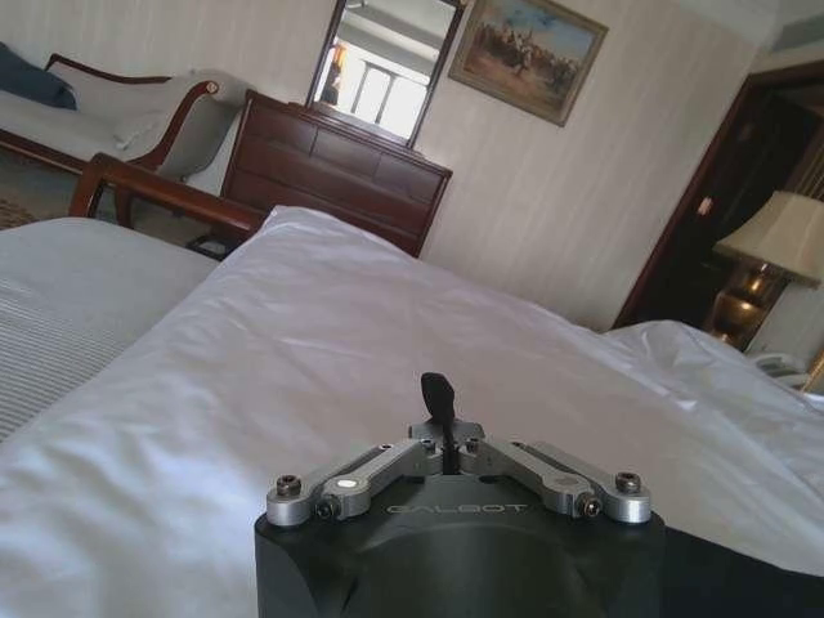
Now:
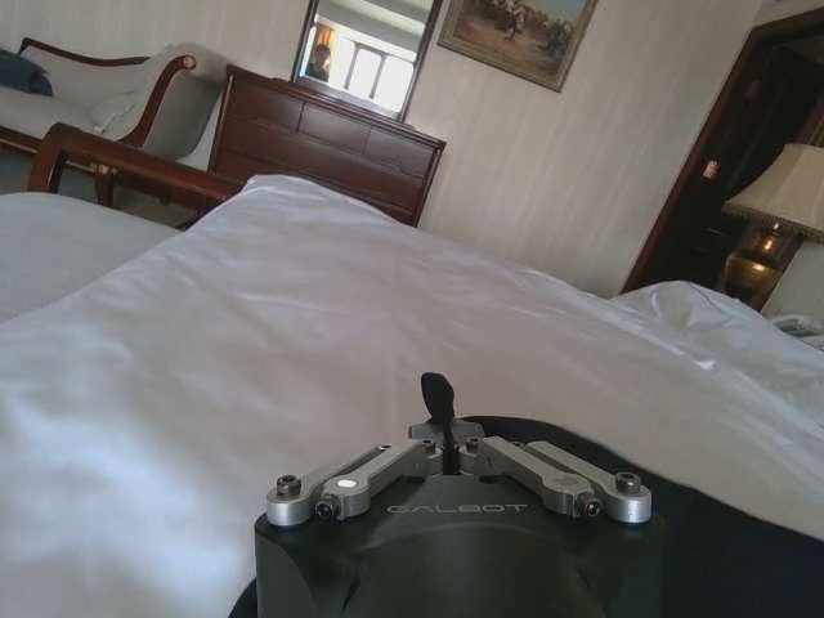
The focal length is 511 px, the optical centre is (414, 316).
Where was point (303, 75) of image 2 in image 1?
[318, 100]
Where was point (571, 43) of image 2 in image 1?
[575, 80]
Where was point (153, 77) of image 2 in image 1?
[177, 100]
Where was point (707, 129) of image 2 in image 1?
[703, 168]
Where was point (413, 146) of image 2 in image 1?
[421, 173]
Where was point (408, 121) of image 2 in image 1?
[417, 148]
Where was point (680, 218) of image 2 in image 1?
[674, 251]
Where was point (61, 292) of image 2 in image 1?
[110, 320]
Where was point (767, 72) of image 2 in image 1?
[761, 118]
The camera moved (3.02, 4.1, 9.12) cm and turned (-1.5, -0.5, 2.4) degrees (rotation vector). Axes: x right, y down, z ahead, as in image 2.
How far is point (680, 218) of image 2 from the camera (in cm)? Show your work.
Match in image 1: (674, 251)
Lens distortion: small
Corrected for the turn = (674, 251) rotated by (1.5, 0.5, -2.4) degrees = (677, 226)
Parallax in y = 226 − 218 = 8 px, too small to triangulate
Estimated depth ≈ 324.4 cm
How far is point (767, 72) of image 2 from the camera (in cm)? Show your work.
Match in image 1: (761, 118)
Lens distortion: small
Corrected for the turn = (761, 118) rotated by (1.5, 0.5, -2.4) degrees = (762, 86)
Parallax in y = 86 − 72 = 14 px
Pixels from centre = 86 − 316 = -230 px
Depth = (focal length × move down − pixels from centre × move ahead) / parallax = (511 × 4.1 − (-230) × 9.12) / 14 = (2095.1 − (-2097.6)) / 14 = 4192.7 / 14 = 299.5 cm
